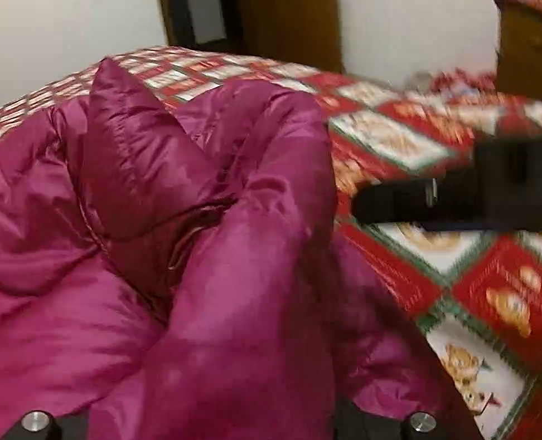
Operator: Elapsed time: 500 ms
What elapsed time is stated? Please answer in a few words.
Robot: 500 ms
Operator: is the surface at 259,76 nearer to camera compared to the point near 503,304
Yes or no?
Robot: No
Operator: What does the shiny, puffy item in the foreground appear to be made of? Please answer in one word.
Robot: Nylon
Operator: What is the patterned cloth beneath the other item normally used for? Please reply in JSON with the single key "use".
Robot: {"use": "covering and decorating a surface"}
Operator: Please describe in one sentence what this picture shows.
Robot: A shiny magenta padded item lies bunched up on a red, green and white patterned cloth decorated with teddy bears, with dark gripper parts visible at the edges of the view.
